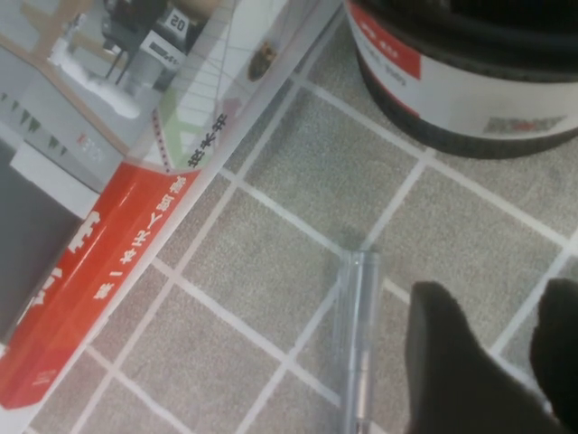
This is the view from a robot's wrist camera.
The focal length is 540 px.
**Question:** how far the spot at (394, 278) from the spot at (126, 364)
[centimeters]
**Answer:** Straight line: 9.6 cm.

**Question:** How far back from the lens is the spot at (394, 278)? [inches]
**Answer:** About 6.7 in from the camera.

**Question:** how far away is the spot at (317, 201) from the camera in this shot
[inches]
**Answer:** I'd say 6.9 in.

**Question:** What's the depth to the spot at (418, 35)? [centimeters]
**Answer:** 8.8 cm.

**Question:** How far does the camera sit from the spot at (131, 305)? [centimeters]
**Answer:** Around 19.1 cm.

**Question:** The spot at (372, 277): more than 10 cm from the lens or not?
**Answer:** Yes

